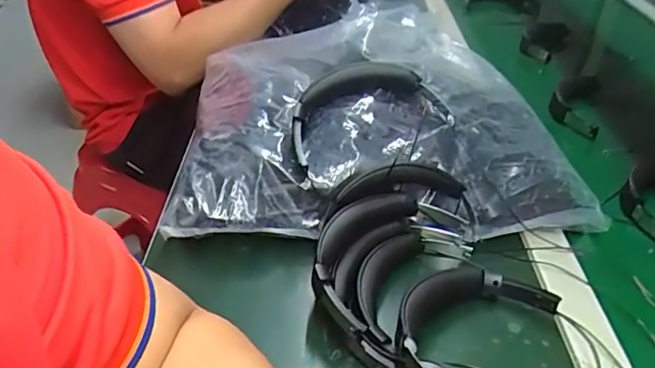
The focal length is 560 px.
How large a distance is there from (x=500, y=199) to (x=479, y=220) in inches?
1.12

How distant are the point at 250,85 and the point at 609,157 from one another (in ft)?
1.457

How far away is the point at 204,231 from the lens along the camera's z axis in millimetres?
479

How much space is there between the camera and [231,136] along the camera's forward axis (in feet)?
1.707

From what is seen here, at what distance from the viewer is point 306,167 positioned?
48.7 cm

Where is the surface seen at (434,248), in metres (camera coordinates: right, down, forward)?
(0.096, 0.058, 0.504)

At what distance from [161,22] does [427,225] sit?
50.6cm

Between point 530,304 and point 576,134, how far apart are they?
1.170 ft

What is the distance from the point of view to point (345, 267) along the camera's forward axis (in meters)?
0.470

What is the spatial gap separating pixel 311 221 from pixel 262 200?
0.156 feet

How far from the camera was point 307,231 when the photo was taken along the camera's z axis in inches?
19.53

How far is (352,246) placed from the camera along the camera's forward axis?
0.471 metres

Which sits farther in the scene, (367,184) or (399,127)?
(399,127)

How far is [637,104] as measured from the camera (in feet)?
2.665

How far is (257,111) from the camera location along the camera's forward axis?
52.0 centimetres

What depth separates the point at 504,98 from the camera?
0.618 m

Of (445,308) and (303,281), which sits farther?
(303,281)

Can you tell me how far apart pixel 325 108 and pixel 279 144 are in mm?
56

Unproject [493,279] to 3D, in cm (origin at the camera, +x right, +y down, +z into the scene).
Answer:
(13.6, 7.8, 45.9)

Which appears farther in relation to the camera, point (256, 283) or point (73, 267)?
point (256, 283)

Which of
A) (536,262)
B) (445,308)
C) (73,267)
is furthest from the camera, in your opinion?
(536,262)

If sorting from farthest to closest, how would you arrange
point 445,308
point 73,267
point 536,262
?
point 536,262 → point 445,308 → point 73,267

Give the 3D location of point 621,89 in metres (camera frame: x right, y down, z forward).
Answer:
(0.422, -0.136, 0.804)
